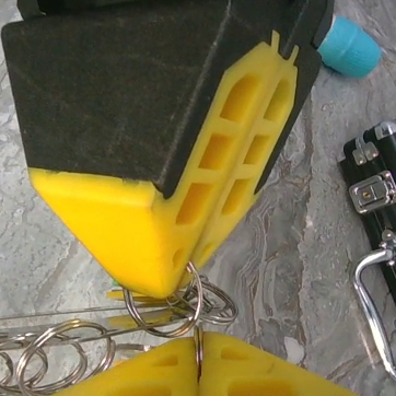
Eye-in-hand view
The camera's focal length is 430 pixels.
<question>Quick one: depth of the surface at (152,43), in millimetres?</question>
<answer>~73 mm</answer>
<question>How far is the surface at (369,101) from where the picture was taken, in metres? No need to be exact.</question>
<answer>~0.45 m</answer>
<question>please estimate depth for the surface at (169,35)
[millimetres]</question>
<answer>~71 mm</answer>
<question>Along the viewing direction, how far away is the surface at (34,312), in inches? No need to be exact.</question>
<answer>~9 in</answer>
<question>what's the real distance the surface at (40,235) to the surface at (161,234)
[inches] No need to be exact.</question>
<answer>~7 in</answer>
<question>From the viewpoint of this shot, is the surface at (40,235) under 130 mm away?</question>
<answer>no</answer>
